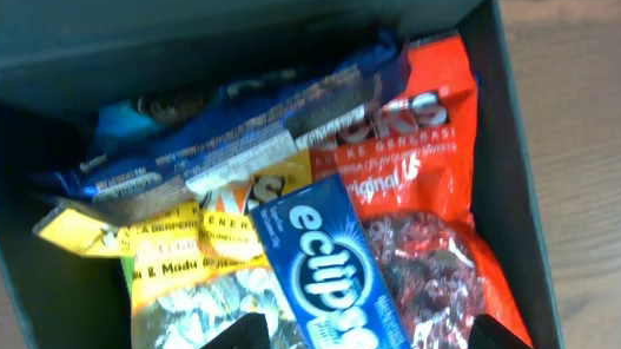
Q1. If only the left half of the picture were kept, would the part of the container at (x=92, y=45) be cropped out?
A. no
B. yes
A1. A

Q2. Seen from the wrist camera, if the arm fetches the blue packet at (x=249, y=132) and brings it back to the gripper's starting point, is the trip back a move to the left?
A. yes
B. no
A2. B

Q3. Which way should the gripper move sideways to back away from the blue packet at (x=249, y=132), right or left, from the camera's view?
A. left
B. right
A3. B

